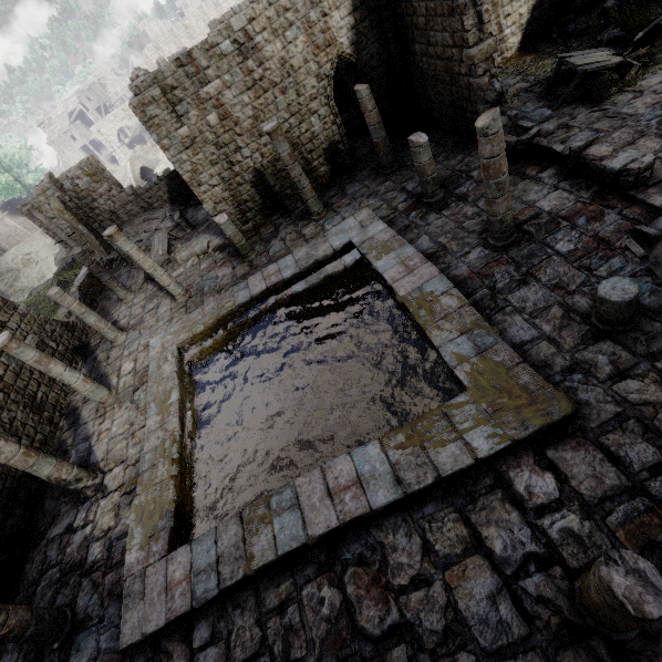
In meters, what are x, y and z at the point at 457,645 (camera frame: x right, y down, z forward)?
(1.83, 4.56, 5.30)

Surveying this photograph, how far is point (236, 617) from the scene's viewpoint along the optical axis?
6.80 m

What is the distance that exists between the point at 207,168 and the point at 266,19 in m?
5.73

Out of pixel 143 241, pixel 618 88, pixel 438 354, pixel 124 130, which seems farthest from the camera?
pixel 124 130

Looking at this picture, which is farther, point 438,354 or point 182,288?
point 182,288

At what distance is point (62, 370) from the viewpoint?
1173 cm

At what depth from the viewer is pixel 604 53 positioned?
12.2 m

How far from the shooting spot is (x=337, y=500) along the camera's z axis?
689 cm

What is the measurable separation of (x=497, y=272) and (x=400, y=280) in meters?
2.44

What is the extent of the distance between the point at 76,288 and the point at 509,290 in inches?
819

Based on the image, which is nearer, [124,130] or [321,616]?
[321,616]

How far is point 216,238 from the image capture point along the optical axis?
59.3ft

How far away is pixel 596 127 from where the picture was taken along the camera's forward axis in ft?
35.5

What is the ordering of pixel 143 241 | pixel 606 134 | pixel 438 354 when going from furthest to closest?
pixel 143 241 > pixel 606 134 > pixel 438 354

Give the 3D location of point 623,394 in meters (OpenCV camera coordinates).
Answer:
(5.12, 1.11, 6.37)

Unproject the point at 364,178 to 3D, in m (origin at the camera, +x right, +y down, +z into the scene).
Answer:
(1.44, -6.61, 15.23)

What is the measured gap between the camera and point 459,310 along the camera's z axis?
8.50m

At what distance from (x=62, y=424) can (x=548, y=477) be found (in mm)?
15869

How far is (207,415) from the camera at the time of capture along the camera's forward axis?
11013mm

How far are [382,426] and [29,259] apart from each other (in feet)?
233

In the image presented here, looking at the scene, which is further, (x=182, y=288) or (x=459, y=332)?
(x=182, y=288)

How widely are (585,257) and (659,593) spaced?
6902 mm

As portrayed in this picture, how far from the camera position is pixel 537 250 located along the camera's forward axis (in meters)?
8.90
